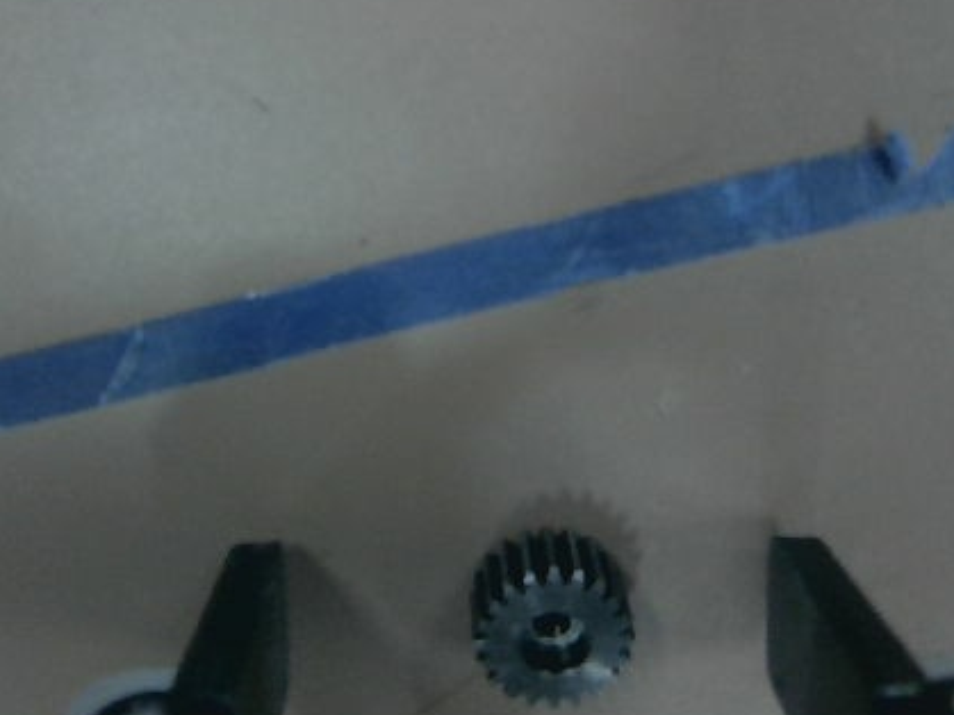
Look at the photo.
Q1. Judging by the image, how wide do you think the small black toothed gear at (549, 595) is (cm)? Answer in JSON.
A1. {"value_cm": 2.1}

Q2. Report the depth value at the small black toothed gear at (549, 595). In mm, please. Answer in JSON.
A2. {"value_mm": 142}

